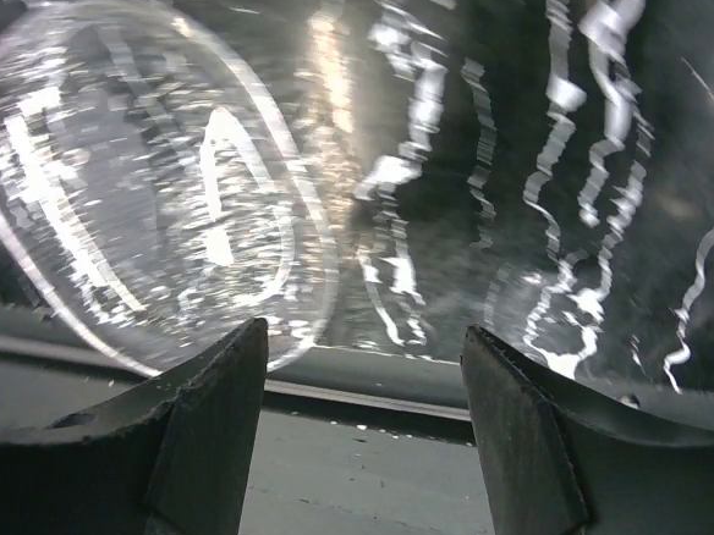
- Give me the depth of point (495, 158).
- Seen from the camera, point (495, 158) lies at a depth of 14.8 cm.
- How far is point (454, 59) from where the picture was taken?
- In this image, the depth of point (454, 59) is roughly 13.9 cm.
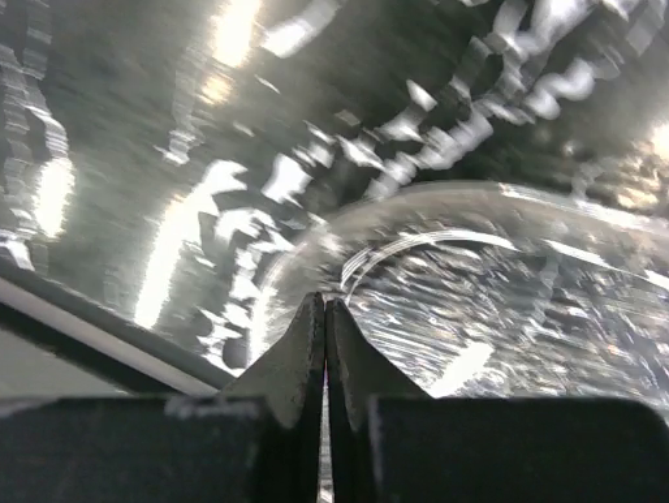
- Give me the depth of point (137, 359).
- Seen from the camera, point (137, 359) lies at a depth of 21.8 cm.
- How far is point (233, 65) from where the picture was taken?
- In this image, the depth of point (233, 65) is roughly 12.2 cm.
